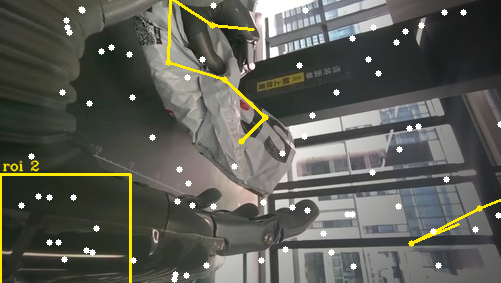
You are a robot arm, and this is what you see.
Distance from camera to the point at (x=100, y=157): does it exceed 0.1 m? Yep.
